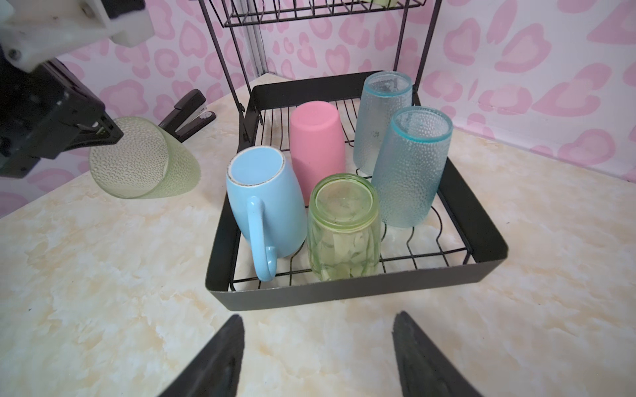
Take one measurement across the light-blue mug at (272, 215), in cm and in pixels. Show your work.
True span ≈ 12.4 cm
Edge pixels: (246, 148), (288, 256)
Apparent span = sqrt((288 - 246)^2 + (256 - 148)^2) = 116 px
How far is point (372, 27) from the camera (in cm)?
46.1
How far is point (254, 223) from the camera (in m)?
0.203
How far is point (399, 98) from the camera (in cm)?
26.2
